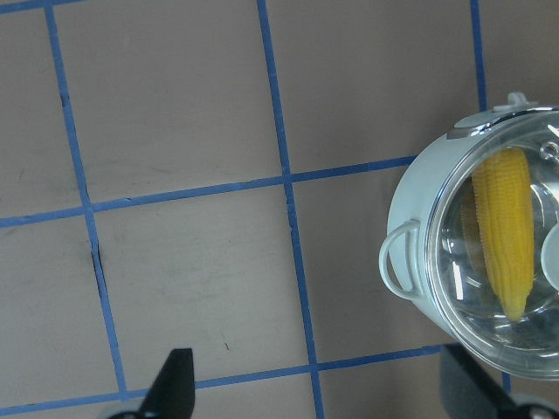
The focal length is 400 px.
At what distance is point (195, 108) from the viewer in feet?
1.540

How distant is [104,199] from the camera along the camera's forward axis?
1.573 feet

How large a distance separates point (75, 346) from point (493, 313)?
484 millimetres

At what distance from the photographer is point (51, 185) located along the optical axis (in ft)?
1.565

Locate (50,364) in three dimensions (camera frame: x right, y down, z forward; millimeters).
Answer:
(-290, 194, 500)

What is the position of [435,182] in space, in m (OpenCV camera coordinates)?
(0.136, -0.023, 0.361)

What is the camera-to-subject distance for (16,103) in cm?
46.6

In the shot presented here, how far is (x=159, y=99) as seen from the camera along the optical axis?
46.8 centimetres

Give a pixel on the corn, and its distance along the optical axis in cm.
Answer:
(507, 228), 39.7 cm

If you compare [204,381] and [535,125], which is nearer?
[535,125]

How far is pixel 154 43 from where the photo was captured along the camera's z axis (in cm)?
46.1

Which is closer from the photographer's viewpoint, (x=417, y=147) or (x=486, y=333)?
(x=486, y=333)

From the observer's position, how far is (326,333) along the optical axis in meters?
0.500

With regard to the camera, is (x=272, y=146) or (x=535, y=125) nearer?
(x=535, y=125)

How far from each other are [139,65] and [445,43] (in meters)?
0.353

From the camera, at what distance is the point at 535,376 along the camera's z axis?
37.7 centimetres

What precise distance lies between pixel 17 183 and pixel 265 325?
1.118 ft

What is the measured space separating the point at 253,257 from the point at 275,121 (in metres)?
0.164
